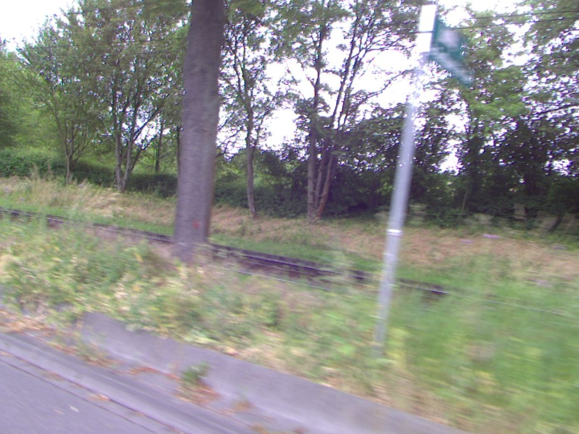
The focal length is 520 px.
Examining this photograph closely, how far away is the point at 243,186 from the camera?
2550 centimetres

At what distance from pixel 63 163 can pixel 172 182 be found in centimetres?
877

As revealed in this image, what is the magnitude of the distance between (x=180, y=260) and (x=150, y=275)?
112 centimetres

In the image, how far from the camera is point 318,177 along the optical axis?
80.0ft

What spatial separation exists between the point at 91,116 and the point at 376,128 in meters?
16.3

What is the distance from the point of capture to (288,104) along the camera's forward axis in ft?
70.4

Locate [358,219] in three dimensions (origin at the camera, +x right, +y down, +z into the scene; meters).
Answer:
(3.06, 0.12, 22.95)

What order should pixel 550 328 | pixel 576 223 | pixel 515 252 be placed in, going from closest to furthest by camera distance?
1. pixel 550 328
2. pixel 515 252
3. pixel 576 223

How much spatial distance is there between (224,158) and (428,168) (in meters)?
11.3

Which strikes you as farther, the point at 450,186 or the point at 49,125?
the point at 49,125

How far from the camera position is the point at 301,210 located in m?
23.9

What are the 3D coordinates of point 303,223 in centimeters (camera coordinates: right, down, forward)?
(56, 26, 2140)

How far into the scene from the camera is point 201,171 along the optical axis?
25.1 feet

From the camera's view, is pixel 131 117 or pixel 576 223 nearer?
pixel 576 223

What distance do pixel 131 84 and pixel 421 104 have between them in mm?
22716

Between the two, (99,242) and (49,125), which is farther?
(49,125)

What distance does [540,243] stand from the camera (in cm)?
1878

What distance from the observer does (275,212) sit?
24.5m

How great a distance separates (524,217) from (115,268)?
1855cm

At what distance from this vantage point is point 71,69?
1052 inches

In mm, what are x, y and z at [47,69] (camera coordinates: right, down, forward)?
(-13314, -7817, 28428)

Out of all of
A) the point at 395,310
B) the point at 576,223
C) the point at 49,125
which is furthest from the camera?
the point at 49,125

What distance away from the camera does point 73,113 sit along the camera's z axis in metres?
28.7
